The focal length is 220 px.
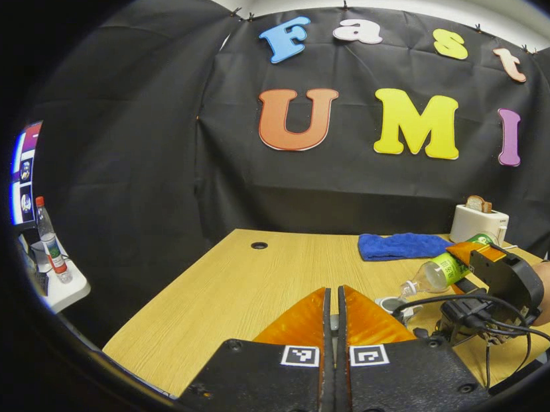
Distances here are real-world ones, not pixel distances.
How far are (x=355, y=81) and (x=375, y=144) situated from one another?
321mm

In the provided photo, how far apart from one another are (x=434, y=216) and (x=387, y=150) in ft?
1.133

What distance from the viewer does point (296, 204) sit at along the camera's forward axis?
2.554 ft

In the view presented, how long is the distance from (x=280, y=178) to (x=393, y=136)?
45.6 cm

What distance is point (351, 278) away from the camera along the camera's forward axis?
1.483 feet

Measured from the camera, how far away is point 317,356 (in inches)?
2.44

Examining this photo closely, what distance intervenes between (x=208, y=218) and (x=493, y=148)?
125.5cm

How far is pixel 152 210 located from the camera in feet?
2.264

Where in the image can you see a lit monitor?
[21, 171]

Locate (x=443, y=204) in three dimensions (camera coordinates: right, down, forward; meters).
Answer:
(0.615, -0.005, 0.603)

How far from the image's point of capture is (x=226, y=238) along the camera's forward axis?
0.733 m

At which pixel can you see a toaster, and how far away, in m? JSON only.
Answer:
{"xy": [479, 223], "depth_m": 0.419}

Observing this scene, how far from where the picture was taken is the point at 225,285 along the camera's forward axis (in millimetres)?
431

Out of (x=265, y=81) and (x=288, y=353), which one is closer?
(x=288, y=353)

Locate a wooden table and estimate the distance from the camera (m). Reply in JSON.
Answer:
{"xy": [225, 291], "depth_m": 0.404}

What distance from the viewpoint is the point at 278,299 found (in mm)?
382

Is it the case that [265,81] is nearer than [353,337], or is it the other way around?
[353,337]

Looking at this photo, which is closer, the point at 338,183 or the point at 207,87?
the point at 338,183

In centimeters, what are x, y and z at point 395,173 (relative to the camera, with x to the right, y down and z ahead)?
(42.0, -13.2, 65.2)

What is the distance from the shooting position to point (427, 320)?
251 millimetres
